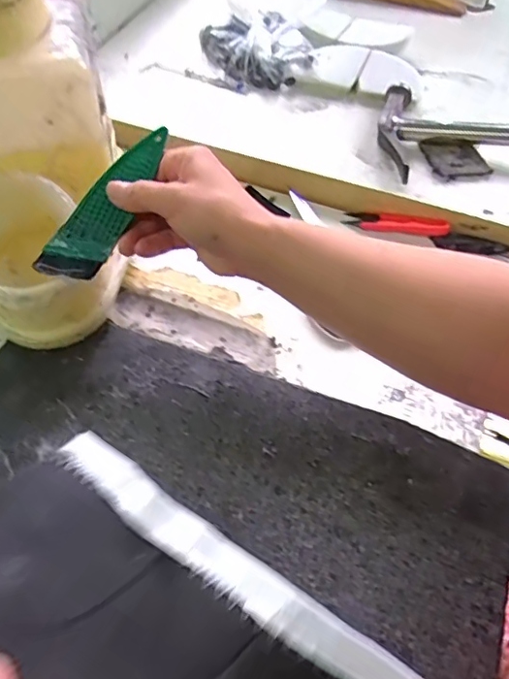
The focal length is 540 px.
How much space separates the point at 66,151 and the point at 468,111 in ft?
1.59

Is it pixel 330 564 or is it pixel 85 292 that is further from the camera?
pixel 85 292

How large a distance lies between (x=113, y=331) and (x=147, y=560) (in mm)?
247

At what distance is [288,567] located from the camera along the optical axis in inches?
13.48

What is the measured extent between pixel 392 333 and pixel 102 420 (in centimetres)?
21.7

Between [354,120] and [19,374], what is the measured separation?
44.5 centimetres

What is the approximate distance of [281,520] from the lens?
360 millimetres

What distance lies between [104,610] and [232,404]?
200 millimetres

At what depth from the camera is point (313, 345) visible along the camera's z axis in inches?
18.30

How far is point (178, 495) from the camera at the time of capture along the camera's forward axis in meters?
0.37

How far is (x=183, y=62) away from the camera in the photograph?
0.69 meters

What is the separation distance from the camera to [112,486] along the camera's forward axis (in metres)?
0.24

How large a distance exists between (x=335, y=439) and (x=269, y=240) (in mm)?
153

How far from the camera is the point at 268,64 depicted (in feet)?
2.09

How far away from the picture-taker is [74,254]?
394 millimetres

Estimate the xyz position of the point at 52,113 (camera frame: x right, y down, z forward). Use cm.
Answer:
(-15.0, -16.8, 40.1)

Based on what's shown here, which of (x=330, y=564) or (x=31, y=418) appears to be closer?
(x=330, y=564)

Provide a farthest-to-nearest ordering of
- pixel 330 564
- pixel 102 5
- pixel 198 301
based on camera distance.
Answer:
pixel 102 5 → pixel 198 301 → pixel 330 564

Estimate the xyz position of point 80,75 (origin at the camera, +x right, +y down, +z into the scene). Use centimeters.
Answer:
(-12.5, -19.0, 39.0)

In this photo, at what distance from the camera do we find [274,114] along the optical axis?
25.05 inches

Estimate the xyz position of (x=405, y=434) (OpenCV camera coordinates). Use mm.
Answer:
(112, 70, 399)

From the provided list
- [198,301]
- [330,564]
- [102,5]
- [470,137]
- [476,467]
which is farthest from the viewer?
[102,5]

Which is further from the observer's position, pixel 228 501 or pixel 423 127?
pixel 423 127
